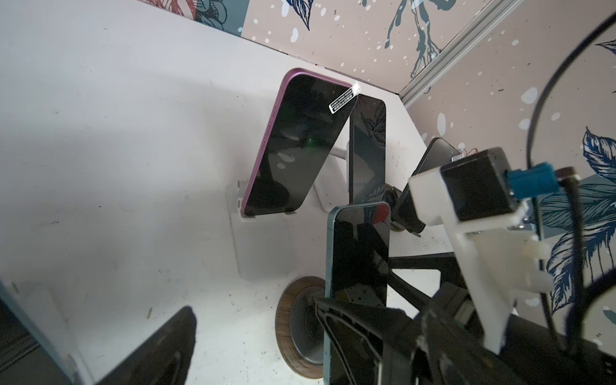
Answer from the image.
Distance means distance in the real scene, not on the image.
measured distance point (62, 343) to point (293, 83) ... 23.5cm.
3D dist point (227, 16) to point (69, 120) ... 33.7cm.
distant one of point (69, 120), point (62, 343) ... Point (69, 120).
point (285, 168) distance from lens ... 22.0cm.
point (227, 16) observed depth ... 44.0cm.
point (61, 177) / point (546, 352) distance ... 36.1cm.
viewer distance to point (546, 352) ... 11.8cm.
point (293, 83) distance from viewpoint ... 16.3cm.
